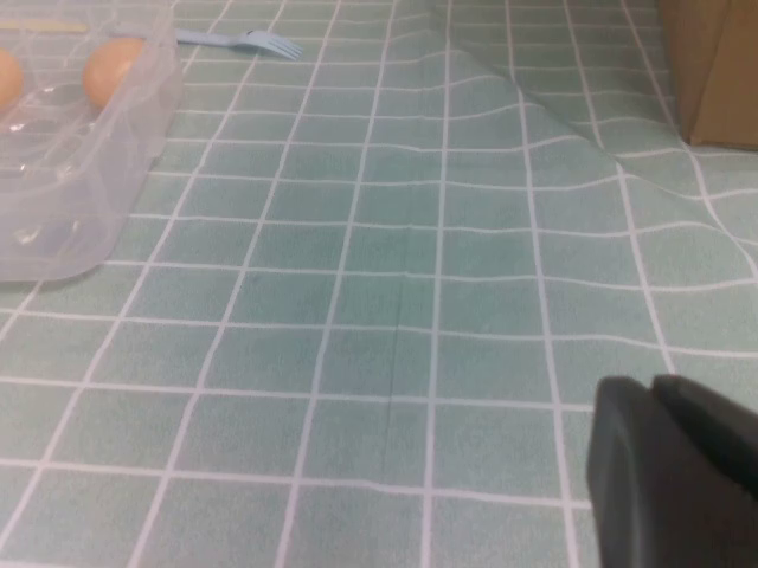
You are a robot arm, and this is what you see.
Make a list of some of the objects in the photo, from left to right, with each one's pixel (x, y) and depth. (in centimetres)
clear plastic container: [72, 173]; 31.0 cm
brown egg: [106, 69]; 43.3 cm
blue plastic fork: [280, 45]; 52.7 cm
brown cardboard box: [712, 45]; 38.5 cm

